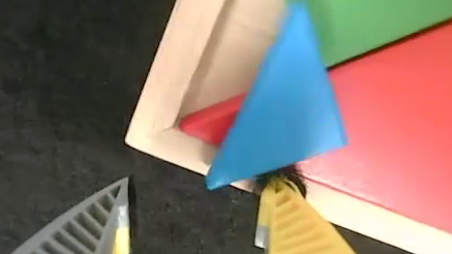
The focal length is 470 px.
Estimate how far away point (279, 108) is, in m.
0.103
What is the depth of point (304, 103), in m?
0.102
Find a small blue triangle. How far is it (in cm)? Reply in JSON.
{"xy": [283, 102], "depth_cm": 10.3}
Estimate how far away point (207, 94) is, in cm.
11.4
